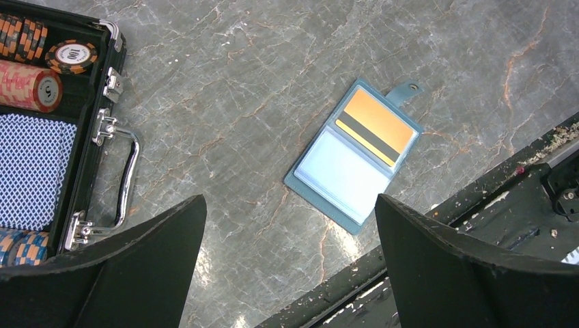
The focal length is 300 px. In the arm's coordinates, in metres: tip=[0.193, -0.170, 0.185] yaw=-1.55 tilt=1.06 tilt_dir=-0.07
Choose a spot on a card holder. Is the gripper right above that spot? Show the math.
Card holder: at (346, 167)
Where the gripper would land: (264, 210)
Gap right in the picture ≈ 0.089 m
Gap up in the picture ≈ 0.047 m
Picture right, in the arm's axes = (cos(yaw), sin(yaw)) = (cos(-1.55), sin(-1.55)) = (0.021, -1.000)
Picture up, in the arm's axes = (-sin(yaw), cos(yaw)) = (1.000, 0.021)
Move = gap right × picture right + gap up × picture up = 0.089 × (0.021, -1.000) + 0.047 × (1.000, 0.021) = (0.049, -0.088) m
Target = tip + move = (0.193, -0.170) + (0.049, -0.088) = (0.242, -0.258) m
Length of the move = √(0.049² + (-0.088)²) = 0.101 m
Lined up (within 0.02 m)? 0.101 ≥ 0.02, so no
